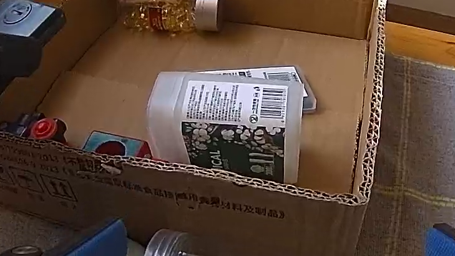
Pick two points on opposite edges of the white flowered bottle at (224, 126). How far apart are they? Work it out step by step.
Real size ~ 8.2 cm
Opposite edges: (147, 120), (300, 132)
Size in pixels = sqrt((300 - 147)**2 + (132 - 120)**2) = 153 px
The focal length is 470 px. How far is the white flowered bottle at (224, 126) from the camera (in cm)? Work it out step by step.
Depth = focal length * real size / size in pixels = 470 * 8.2 / 153 = 25.2 cm
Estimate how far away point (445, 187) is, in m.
0.31
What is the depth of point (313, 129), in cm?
31.5
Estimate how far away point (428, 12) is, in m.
1.45
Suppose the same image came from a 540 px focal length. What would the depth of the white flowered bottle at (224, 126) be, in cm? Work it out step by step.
Depth = focal length * real size / size in pixels = 540 * 8.2 / 153 = 28.9 cm
